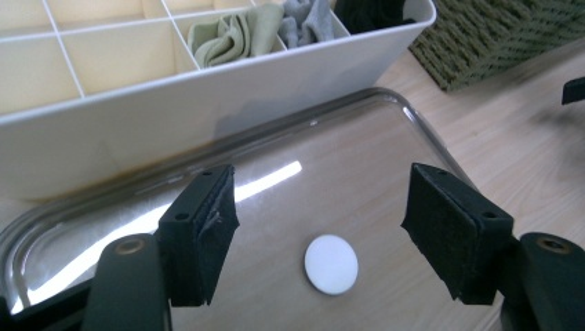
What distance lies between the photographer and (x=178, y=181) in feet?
0.602

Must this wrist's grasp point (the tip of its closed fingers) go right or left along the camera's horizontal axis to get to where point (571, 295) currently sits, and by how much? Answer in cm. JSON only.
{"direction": "right", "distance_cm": 3.7}

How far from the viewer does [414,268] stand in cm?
20.5

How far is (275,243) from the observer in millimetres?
185

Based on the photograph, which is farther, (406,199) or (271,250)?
(406,199)

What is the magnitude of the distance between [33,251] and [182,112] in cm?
10.1

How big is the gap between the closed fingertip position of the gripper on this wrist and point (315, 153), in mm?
110

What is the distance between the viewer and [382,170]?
234 mm

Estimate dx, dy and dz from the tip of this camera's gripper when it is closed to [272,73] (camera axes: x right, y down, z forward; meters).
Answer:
(-0.021, -0.057, 0.047)

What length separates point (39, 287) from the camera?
0.467 feet

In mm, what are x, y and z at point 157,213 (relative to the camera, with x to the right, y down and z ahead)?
(-78, 27, 172)

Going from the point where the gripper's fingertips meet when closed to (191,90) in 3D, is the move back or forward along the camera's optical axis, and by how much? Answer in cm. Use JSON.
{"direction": "forward", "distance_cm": 2.4}

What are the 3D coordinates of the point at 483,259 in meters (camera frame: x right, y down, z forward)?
(0.043, 0.021, 0.067)

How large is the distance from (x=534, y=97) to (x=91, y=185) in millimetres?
447

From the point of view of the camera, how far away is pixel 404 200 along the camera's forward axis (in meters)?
0.228

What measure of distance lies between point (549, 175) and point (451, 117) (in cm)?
11.6

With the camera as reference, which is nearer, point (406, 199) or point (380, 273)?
point (380, 273)

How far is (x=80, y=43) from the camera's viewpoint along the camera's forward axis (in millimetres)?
158

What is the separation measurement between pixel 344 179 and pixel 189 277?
16.4 cm

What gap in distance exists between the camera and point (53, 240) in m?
0.152

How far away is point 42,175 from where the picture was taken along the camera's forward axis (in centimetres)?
13.8

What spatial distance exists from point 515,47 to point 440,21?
79 millimetres

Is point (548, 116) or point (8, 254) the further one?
point (548, 116)

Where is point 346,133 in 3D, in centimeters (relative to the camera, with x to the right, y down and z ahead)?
(4.3, -2.6, 23.9)

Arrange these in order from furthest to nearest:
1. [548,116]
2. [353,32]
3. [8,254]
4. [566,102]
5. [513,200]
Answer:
[548,116], [566,102], [513,200], [353,32], [8,254]

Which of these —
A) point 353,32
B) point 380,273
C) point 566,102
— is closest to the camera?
point 380,273

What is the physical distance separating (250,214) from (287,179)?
1.41 inches
